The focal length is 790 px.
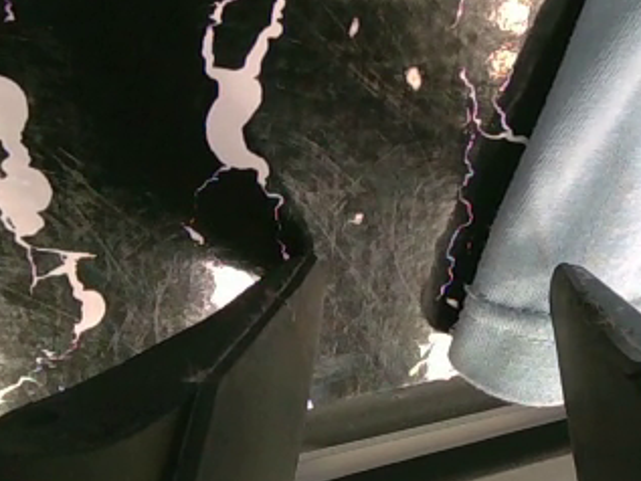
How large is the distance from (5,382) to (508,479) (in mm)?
139

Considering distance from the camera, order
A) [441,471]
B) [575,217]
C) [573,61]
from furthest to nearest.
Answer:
1. [441,471]
2. [575,217]
3. [573,61]

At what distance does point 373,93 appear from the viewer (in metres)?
0.133

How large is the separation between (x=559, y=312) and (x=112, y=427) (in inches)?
3.53

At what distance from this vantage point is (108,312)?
147 millimetres

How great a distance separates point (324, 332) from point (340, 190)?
3.6cm

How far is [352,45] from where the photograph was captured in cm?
12.6

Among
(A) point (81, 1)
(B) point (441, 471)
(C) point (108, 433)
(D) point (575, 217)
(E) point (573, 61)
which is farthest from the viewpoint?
(B) point (441, 471)

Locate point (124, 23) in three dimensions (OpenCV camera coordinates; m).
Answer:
(-0.027, -0.031, 0.115)

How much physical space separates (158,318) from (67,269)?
0.020 metres

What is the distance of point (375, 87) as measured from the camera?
0.434 feet

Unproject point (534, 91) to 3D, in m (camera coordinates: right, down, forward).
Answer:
(0.040, -0.028, 0.142)

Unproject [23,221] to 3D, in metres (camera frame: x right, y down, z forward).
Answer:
(-0.046, -0.003, 0.131)

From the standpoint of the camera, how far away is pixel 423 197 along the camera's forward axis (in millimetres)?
151

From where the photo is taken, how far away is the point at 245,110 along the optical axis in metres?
0.129

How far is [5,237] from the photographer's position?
0.432ft

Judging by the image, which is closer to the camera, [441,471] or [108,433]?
[108,433]

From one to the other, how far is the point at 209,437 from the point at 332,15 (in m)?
0.067

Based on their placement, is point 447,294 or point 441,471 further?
point 441,471

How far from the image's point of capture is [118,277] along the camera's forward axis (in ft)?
0.468

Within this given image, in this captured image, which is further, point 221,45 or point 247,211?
point 247,211

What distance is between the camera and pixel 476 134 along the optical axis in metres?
0.145

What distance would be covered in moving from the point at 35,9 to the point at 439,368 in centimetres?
11.8
